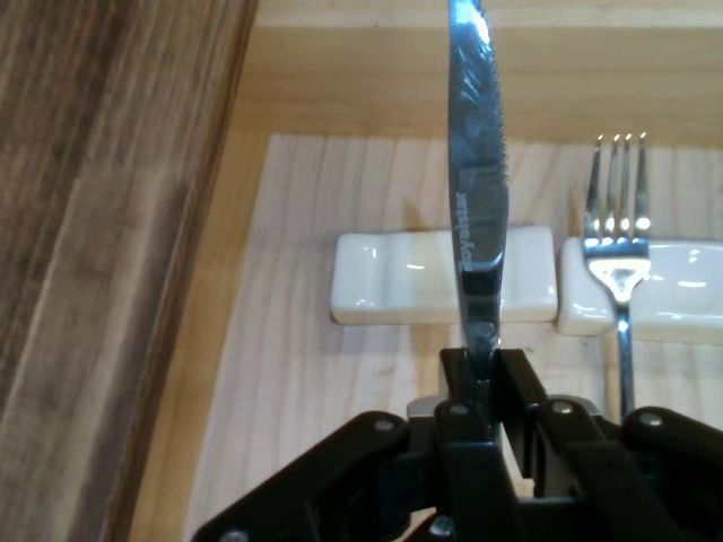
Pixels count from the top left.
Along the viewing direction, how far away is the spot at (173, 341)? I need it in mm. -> In camera coordinates, the spot at (173, 341) has a depth of 249 millimeters.
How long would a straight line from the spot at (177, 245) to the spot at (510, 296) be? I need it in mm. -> In the real scene, the spot at (177, 245) and the spot at (510, 296) are separated by 148 millimeters, point to point.
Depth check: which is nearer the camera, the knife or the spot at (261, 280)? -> In the comparison between the knife and the spot at (261, 280), the closer to the camera is the knife.
